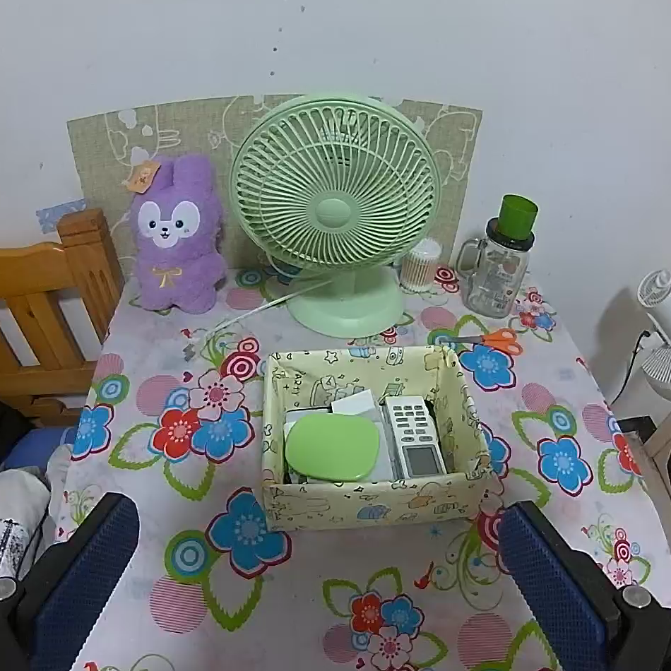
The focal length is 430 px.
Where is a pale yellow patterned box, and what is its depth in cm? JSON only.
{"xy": [297, 378], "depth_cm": 45.8}
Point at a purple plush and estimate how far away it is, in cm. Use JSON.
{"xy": [176, 219], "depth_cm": 53.8}
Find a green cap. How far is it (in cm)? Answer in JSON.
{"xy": [517, 212], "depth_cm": 50.6}
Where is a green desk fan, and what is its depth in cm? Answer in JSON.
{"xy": [337, 181], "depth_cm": 38.0}
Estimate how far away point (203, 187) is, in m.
0.539
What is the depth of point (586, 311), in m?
0.843
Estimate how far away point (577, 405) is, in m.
0.522
